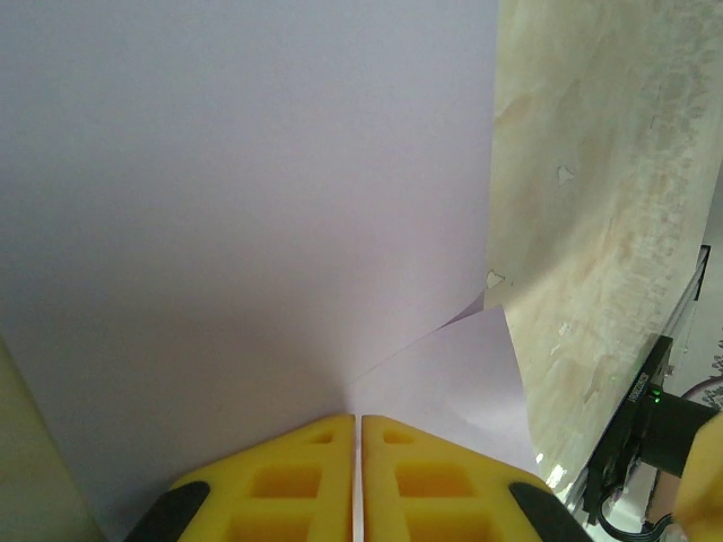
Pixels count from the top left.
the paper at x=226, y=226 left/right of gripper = left
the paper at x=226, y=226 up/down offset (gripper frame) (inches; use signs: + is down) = -2
